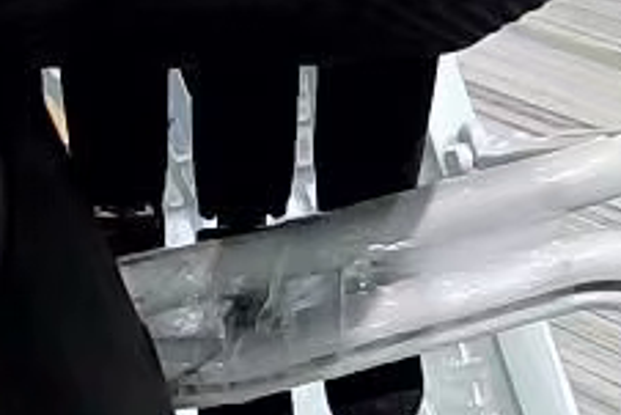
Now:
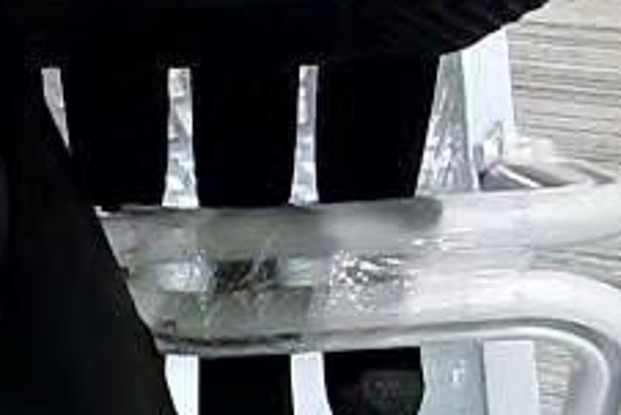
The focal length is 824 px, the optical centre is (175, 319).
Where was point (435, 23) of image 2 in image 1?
on the gripper
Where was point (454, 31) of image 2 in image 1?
on the gripper
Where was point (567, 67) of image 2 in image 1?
out of view
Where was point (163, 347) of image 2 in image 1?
on the gripper
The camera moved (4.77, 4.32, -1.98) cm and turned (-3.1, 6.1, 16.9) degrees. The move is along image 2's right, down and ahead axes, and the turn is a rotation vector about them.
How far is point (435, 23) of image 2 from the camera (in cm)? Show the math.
In image 1: it moves with the camera, so can't triangulate
Depth by eye: about 6.8 cm
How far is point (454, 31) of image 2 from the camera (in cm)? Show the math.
In image 1: it moves with the camera, so can't triangulate
Depth by eye: about 7.2 cm
